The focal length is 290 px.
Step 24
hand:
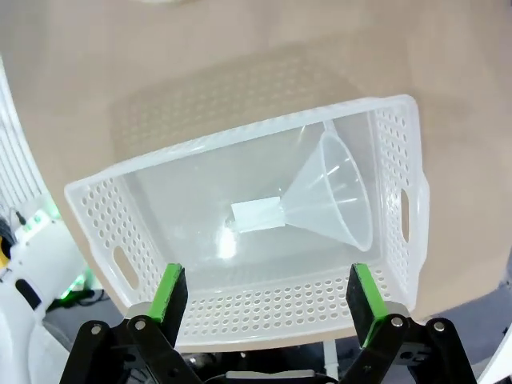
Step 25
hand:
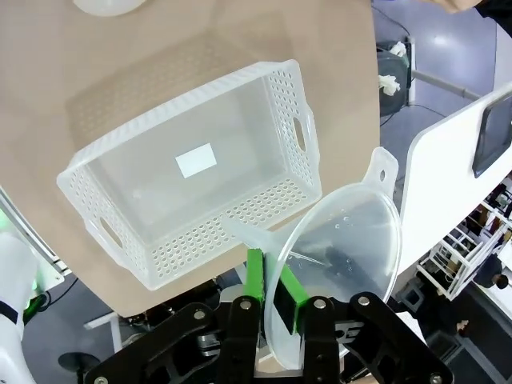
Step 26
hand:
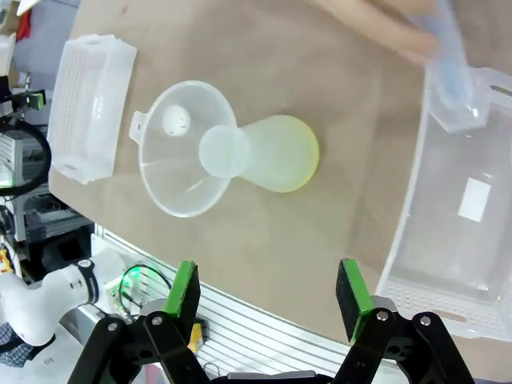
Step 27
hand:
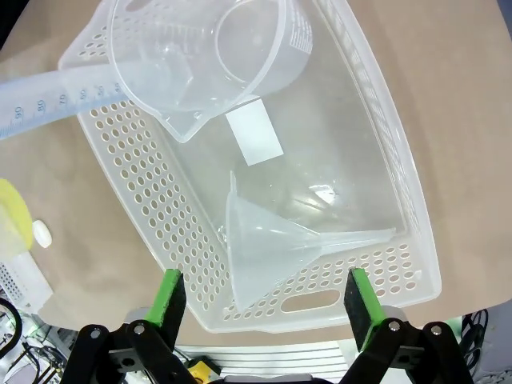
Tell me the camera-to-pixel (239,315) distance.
Around 0.259 metres
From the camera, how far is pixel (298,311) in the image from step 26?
Around 0.418 metres
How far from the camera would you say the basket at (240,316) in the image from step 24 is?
Around 0.311 metres
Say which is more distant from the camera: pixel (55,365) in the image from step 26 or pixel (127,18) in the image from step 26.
Pixel (55,365) in the image from step 26
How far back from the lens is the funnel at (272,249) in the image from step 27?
Around 0.288 metres
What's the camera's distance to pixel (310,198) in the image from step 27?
Around 0.259 metres
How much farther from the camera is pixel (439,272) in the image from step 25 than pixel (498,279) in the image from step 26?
2.722 metres
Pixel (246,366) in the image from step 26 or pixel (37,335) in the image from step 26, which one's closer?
Pixel (37,335) in the image from step 26
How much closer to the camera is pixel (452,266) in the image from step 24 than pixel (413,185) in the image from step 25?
0.378 metres
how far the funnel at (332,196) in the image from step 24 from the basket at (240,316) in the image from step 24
Around 0.168 metres
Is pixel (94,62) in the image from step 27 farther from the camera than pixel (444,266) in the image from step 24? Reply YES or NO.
NO
